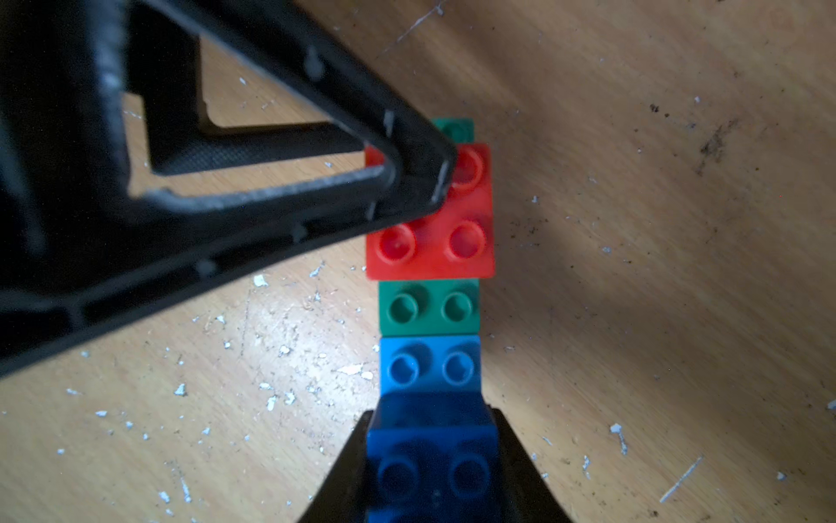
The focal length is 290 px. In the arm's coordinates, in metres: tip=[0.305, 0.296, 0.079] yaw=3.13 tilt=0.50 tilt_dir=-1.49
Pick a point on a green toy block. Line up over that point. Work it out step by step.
Green toy block: at (428, 307)
Going straight down, the gripper lands at: (422, 427)
Gap right in the picture ≈ 0.002 m
Gap up in the picture ≈ 0.037 m
Picture right, in the arm's axes = (cos(yaw), sin(yaw)) = (cos(3.13), sin(3.13)) = (-1.000, 0.012)
Picture up, in the arm's axes = (-sin(yaw), cos(yaw)) = (-0.012, -1.000)
Move = gap right * picture right + gap up * picture up = 0.002 * (-1.000, 0.012) + 0.037 * (-0.012, -1.000) = (-0.002, -0.037) m
New position = tip + move = (0.305, 0.296) + (-0.002, -0.037) = (0.303, 0.259) m
Length of the move = sqrt((-0.002)^2 + (-0.037)^2) = 0.037 m
Lined up before moving (within 0.02 m)? 0.037 >= 0.02, so no
